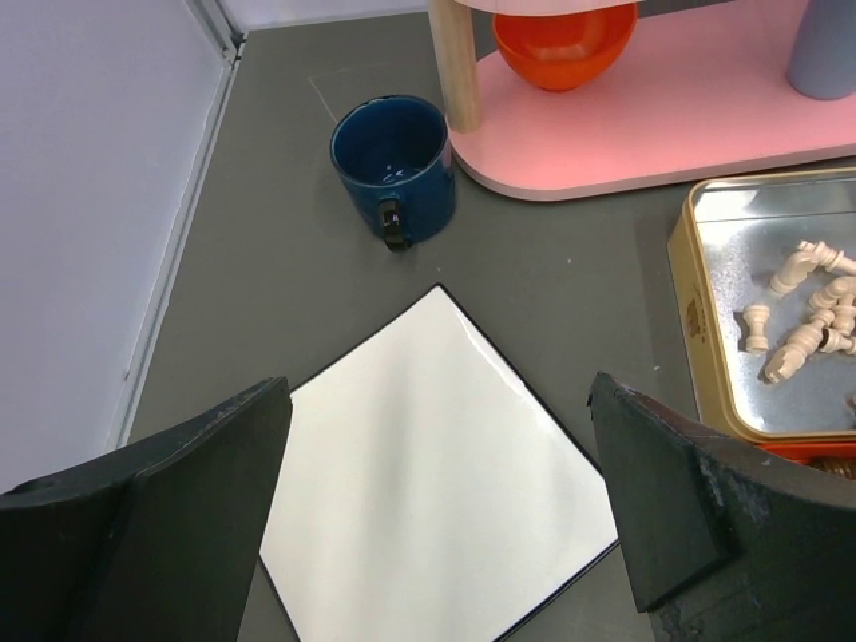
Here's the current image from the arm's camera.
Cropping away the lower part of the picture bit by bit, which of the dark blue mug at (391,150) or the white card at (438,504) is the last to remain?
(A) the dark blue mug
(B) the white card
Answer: A
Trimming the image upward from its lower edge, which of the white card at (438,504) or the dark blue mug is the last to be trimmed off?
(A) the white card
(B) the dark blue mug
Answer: B
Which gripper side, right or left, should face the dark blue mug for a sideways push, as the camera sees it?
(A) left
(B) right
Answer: A
